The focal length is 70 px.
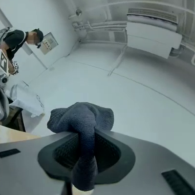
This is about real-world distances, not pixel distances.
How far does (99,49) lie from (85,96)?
5.301 feet

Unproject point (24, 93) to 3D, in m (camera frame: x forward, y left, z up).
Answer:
(0.955, 1.301, 0.041)

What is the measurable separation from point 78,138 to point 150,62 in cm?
188.4

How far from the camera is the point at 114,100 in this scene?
1096mm

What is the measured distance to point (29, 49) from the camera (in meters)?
1.239

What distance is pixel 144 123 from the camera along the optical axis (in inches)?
33.64

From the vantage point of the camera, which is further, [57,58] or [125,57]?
[57,58]

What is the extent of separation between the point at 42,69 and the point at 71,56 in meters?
1.031

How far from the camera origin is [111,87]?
47.98 inches

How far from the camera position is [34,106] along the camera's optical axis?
0.981m

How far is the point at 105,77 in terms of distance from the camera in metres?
1.350

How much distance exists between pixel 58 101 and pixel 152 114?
4.982ft

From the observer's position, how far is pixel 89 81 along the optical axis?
4.526 feet

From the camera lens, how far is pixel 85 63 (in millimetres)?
1701

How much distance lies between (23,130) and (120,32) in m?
3.365

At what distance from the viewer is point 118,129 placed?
88.4 centimetres

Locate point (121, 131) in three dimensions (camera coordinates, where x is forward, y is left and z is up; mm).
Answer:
(863, -305, -419)

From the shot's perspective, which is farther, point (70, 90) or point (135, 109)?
point (70, 90)

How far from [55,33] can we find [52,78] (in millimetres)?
1409

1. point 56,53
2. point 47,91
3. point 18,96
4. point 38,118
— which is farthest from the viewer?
point 56,53

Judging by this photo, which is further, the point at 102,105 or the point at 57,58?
the point at 57,58

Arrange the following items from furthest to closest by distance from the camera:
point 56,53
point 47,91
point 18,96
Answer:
point 56,53
point 47,91
point 18,96

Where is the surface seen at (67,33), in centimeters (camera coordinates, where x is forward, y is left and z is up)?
(176.9, 90.8, 208.0)
